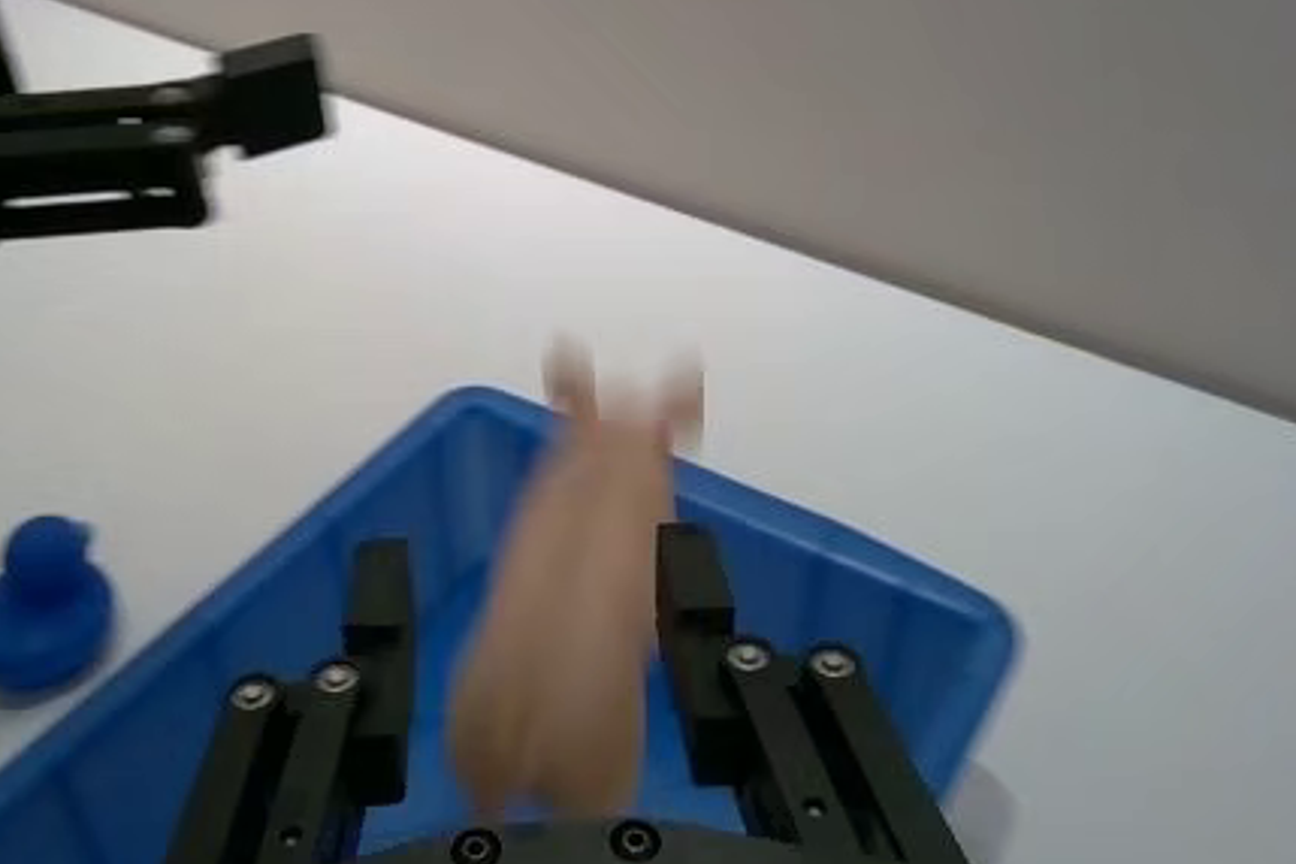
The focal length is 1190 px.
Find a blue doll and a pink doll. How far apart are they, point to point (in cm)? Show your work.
Blue doll: pixel (37, 599), depth ~ 37.1 cm
Pink doll: pixel (569, 605), depth ~ 16.4 cm
Difference in the image plane ~ 16.4 cm
Depth difference = 37.1 - 16.4 = 20.7 cm
Total distance = sqrt(difference in the image plane**2 + depth difference**2) = sqrt(16.4**2 + 20.7**2) = 26.4 cm
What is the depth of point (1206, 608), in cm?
38.5
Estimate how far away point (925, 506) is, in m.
0.43
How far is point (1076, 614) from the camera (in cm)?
38.5
